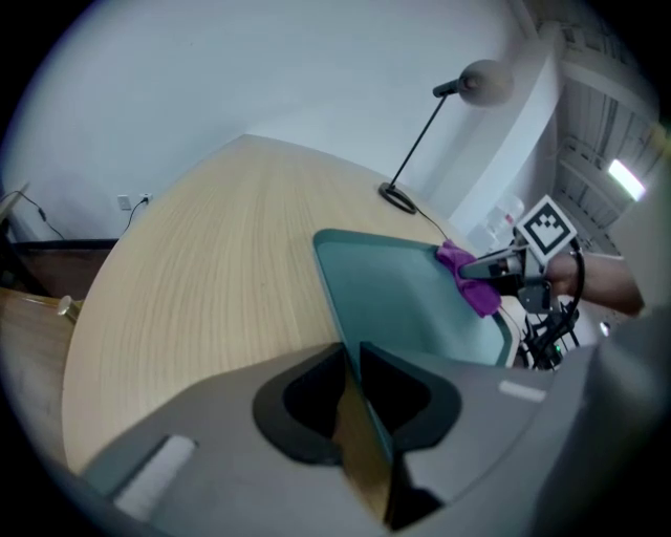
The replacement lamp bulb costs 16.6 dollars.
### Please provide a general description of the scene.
A light wooden table stands in a room with pale walls, holding a lamp and a teal-green tray. On the right, a person's arm and a gripper device bearing a black-and-white square marker are next to a purple cloth at the tray. The dark fingers of another gripper are visible in the foreground.

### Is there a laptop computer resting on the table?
No

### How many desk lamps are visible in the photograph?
One

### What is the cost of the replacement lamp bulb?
16.6 dollars

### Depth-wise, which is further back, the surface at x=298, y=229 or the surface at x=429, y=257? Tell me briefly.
Farther: the surface at x=429, y=257

